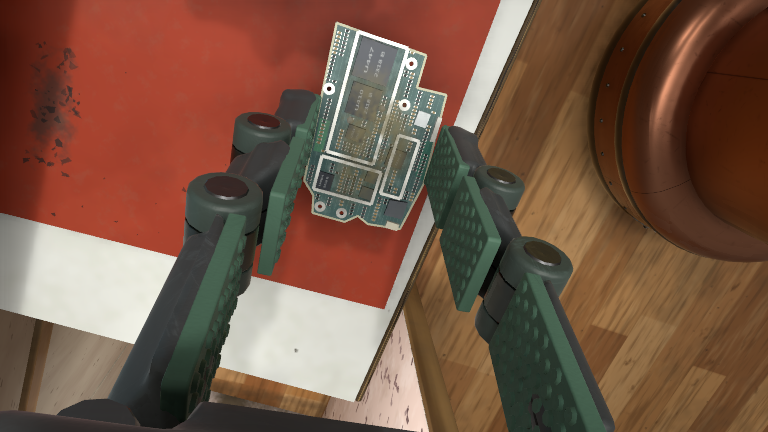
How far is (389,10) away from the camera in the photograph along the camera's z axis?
0.665 feet

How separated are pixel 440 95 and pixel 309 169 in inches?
2.17

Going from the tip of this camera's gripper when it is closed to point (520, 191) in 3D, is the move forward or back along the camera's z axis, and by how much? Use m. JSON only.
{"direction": "back", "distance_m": 0.019}

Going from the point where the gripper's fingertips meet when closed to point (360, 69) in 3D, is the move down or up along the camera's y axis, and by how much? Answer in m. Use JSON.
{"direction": "up", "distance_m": 0.034}

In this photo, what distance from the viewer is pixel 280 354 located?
0.256 metres

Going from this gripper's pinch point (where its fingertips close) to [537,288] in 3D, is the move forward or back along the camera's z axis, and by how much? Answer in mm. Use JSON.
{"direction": "back", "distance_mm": 60}

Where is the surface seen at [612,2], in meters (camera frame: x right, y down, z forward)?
(0.395, -0.369, 0.884)

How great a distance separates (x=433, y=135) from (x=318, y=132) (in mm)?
42

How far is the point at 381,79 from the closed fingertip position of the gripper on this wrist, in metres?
0.033

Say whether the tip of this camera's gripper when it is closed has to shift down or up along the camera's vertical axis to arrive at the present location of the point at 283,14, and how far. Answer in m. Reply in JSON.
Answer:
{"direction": "up", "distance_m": 0.062}

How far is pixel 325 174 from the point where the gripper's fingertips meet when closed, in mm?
29

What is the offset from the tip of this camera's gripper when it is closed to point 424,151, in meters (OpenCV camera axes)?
(0.018, -0.007, 0.022)

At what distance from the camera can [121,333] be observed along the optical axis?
0.245 meters

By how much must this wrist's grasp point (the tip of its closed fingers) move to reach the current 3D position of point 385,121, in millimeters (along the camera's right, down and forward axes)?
(3, -18, 16)

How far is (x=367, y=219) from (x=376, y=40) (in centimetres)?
6.6

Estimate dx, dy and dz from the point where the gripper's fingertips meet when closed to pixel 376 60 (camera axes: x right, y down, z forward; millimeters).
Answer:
(0, -37, 9)

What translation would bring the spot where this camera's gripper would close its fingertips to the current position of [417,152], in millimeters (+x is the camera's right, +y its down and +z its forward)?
(15, -7, 22)

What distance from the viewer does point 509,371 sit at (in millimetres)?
109

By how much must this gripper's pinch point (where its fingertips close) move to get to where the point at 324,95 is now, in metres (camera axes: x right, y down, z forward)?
(-0.018, -0.026, 0.012)

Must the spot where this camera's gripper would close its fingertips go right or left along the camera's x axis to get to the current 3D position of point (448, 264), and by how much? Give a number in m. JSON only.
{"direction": "right", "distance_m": 0.022}
